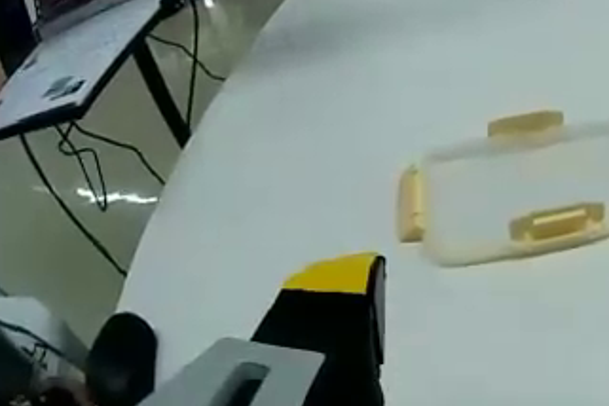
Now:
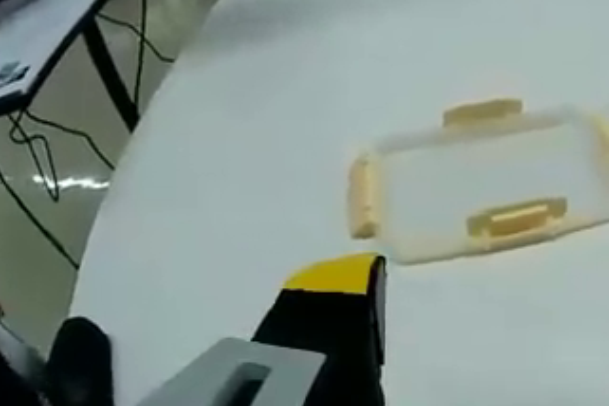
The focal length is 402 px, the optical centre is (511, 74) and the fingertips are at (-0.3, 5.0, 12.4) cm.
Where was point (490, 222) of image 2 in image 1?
[531, 226]
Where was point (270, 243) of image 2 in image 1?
[319, 247]
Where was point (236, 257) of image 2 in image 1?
[285, 260]
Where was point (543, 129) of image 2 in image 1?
[585, 140]
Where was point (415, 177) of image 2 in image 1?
[461, 186]
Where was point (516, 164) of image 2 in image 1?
[558, 172]
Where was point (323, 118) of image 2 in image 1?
[372, 132]
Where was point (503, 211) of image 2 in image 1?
[544, 215]
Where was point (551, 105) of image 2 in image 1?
[596, 118]
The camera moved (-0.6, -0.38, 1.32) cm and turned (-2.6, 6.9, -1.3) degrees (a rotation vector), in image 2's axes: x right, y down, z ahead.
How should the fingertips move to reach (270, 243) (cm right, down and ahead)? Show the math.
Match in image 1: (319, 247)
Lens distortion: too large to triangulate
Estimated depth: about 21.8 cm
Right of the camera: about -16.2 cm
Down from the camera: about 11.4 cm
Offset = (right, down, depth) - fingertips = (-16.2, 11.4, 21.8) - (-0.3, 5.0, 12.4) = (-15.9, 6.4, 9.4) cm
Between the fingers? no
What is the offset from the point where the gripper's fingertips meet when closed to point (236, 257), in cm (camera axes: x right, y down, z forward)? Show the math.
Match in image 1: (285, 260)
Lens distortion: too large to triangulate
Estimated depth: about 20.4 cm
Right of the camera: about -18.6 cm
Down from the camera: about 12.3 cm
Offset = (right, down, depth) - fingertips = (-18.6, 12.3, 20.4) - (-0.3, 5.0, 12.4) = (-18.3, 7.3, 8.0) cm
Between the fingers? no
